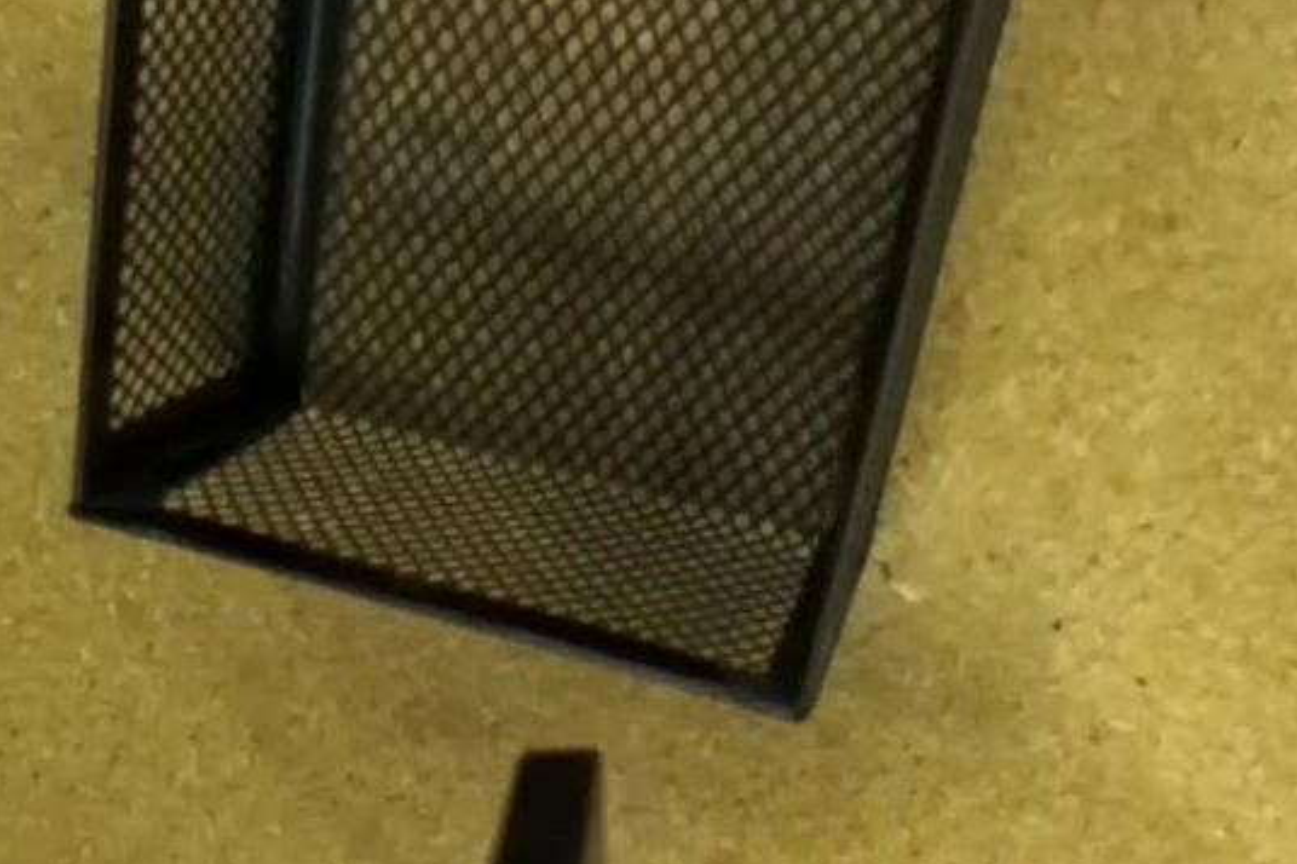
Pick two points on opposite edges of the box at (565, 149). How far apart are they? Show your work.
Actual size: about 10.7 cm
Edges: (106, 35), (945, 244)
Size in the image = sqrt((945 - 106)^2 + (244 - 35)^2) = 865 px
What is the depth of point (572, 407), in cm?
27.1
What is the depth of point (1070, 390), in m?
0.26
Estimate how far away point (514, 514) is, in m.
0.26
